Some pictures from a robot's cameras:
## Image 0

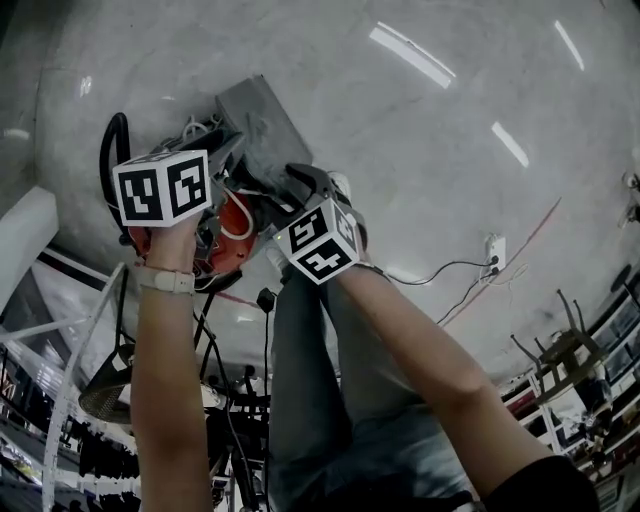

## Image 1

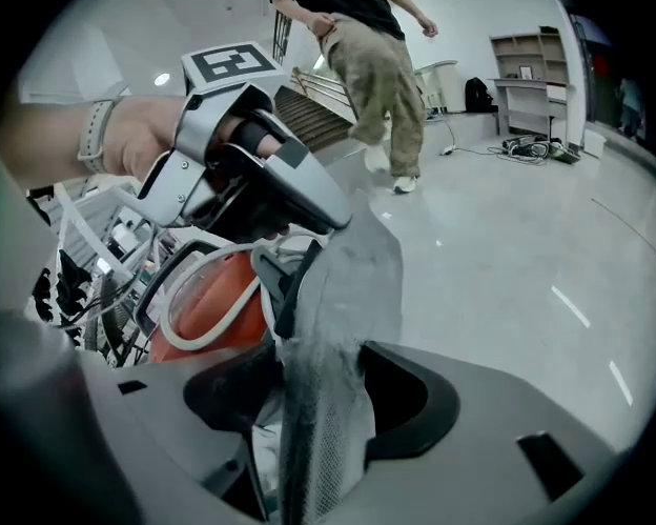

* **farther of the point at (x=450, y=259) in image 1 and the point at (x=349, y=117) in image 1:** The point at (x=349, y=117) in image 1
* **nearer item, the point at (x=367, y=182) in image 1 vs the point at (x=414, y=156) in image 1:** The point at (x=414, y=156) in image 1
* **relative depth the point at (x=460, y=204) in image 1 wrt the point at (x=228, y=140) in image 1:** 21.9 inches
